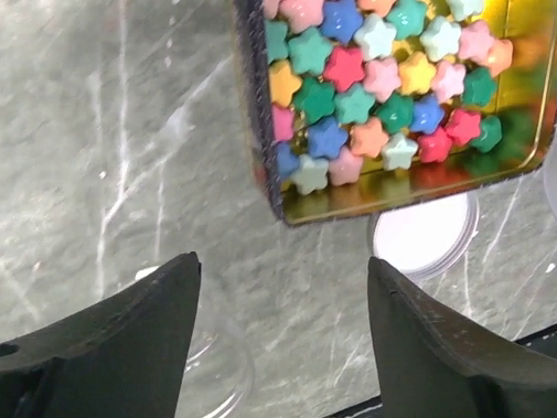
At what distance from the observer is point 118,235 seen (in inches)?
10.56

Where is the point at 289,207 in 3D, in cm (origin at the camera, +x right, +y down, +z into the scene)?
(0.6, -0.1, 25.3)

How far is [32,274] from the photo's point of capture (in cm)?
26.2

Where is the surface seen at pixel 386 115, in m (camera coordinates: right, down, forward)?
(0.063, -0.054, 0.272)

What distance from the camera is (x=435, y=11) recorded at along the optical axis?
26.4cm

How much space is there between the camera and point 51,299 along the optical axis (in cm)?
27.1

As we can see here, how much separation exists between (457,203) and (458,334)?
26.9 cm

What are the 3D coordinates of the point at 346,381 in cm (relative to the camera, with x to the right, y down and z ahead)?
(5.5, 13.8, 37.9)

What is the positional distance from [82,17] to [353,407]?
344 millimetres

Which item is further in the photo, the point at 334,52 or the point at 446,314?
the point at 334,52

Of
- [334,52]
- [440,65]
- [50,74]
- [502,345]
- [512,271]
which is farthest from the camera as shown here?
[512,271]

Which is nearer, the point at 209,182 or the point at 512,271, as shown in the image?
the point at 209,182

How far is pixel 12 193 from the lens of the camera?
0.24m

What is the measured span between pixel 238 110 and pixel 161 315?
170 mm

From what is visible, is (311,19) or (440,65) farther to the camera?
(440,65)

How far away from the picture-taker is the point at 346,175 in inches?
10.89

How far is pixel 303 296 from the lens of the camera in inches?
12.93

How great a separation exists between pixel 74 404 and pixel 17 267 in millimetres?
218

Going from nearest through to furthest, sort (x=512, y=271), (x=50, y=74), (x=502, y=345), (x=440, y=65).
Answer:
(x=502, y=345) < (x=50, y=74) < (x=440, y=65) < (x=512, y=271)

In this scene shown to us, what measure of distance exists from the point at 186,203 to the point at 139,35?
0.300 ft

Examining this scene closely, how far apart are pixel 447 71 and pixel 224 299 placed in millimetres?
194

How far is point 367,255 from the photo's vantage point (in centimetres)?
33.1

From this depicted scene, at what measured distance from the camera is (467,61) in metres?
0.28
